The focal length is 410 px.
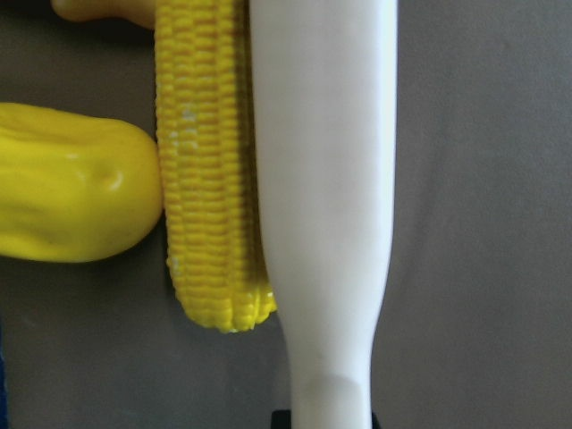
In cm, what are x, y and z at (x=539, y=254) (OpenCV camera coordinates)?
(12.5, 2.0, 20.4)

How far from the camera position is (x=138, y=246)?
0.203 meters

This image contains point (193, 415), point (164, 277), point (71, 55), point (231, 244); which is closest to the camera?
point (231, 244)

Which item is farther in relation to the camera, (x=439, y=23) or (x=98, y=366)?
(x=98, y=366)

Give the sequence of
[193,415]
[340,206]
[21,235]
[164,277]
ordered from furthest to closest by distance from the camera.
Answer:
[193,415]
[164,277]
[21,235]
[340,206]

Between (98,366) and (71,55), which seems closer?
(71,55)

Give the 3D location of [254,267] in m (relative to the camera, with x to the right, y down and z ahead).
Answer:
(-0.011, 0.018, 0.140)

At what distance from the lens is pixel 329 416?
108 millimetres

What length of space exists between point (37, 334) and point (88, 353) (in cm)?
2.8

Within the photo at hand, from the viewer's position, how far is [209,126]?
0.133 metres

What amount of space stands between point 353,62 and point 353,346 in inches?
2.82

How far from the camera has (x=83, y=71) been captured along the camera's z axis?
7.17 inches

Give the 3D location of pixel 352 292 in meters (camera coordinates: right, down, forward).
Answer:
(0.017, 0.020, 0.106)

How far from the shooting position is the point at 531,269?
0.676 feet

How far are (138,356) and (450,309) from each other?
0.539ft

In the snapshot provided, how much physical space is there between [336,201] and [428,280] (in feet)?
0.413

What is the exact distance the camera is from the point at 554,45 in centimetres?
18.0

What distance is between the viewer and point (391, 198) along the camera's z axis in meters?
0.109

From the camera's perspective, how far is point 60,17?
0.176m

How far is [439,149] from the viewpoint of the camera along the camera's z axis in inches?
7.52

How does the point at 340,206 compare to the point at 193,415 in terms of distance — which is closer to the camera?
the point at 340,206
